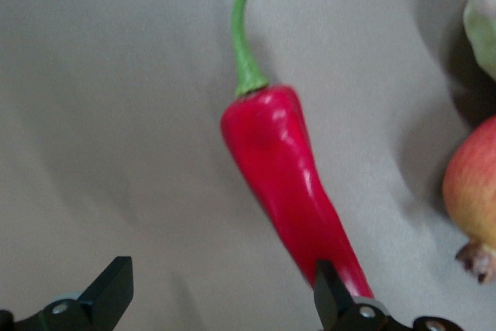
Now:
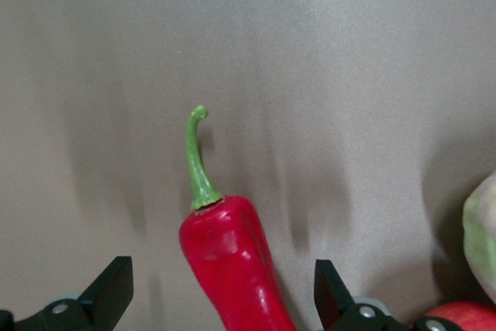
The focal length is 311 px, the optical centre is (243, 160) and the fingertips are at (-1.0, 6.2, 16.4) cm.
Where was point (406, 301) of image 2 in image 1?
[438, 149]
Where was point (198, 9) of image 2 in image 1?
out of view
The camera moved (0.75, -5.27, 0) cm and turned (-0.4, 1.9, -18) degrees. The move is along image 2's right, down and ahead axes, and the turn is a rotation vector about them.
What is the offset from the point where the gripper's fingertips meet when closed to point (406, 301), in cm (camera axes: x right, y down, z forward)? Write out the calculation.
Same point in image 1: (438, 149)
Lens distortion: small
Without the rotation = (438, 149) rotated by (0.4, -1.9, 18) degrees = (418, 205)
Disparity in y = 205 - 301 = -96 px
Pixels from centre = 205 - 160 = 45 px
Depth = (focal length * move down - pixels from centre * move ahead) / disparity = (311 * (-5.27) - 45 * 0) / (-96) = (-1638.97 - 0) / (-96) = -1638.97 / (-96) = 17.1 cm
Right of the camera ~ 9.1 cm
Down from the camera ~ 7.9 cm
From the fingertips = (right, down, depth) - fingertips = (9.1, 7.9, 17.1) - (-1.0, 6.2, 16.4) = (10.1, 1.7, 0.7) cm
Between the fingers? no
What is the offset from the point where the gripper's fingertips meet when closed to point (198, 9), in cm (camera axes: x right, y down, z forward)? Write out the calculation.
Same point in image 1: out of view, so can't triangulate
Depth by eye ~ 16.6 cm
Right of the camera = (x - centre x) * depth / focal length = (198 - 243) * 16.6 / 311 = -2.4 cm
Down from the camera = (y - centre y) * depth / focal length = (9 - 160) * 16.6 / 311 = -8.1 cm
From the fingertips = (right, down, depth) - fingertips = (-2.4, -8.1, 16.6) - (-1.0, 6.2, 16.4) = (-1.4, -14.3, 0.2) cm
Between the fingers? no
